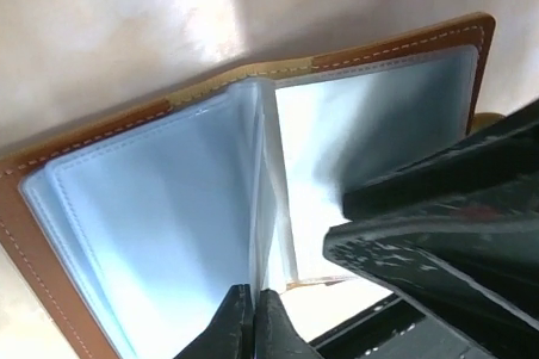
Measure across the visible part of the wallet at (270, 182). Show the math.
Actual span ~ 16.3 cm
Edges: (29, 282), (475, 98)
Span in the image = sqrt((475 - 29)**2 + (282 - 98)**2) = 482 px
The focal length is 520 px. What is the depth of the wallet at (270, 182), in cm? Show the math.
Distance = focal length * actual span / span in the image = 520 * 16.3 / 482 = 17.6 cm
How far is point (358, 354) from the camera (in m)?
0.29
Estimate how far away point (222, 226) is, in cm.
17.7
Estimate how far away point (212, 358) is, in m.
0.09
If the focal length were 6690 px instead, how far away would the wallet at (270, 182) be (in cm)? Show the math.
Distance = focal length * actual span / span in the image = 6690 * 16.3 / 482 = 226.2 cm
